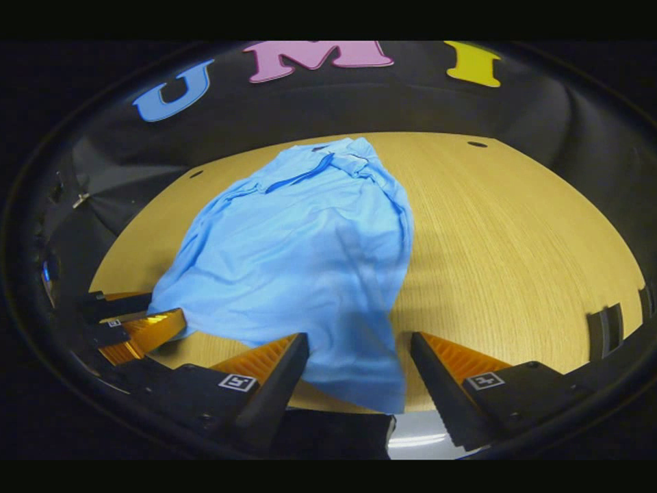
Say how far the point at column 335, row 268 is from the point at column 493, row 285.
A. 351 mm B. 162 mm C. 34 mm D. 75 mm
B
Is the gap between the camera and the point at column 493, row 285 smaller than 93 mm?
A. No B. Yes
A
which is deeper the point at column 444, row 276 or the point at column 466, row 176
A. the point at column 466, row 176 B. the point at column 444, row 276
A
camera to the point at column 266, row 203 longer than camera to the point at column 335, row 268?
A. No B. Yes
B
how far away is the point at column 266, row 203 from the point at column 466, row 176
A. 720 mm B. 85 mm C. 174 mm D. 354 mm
D
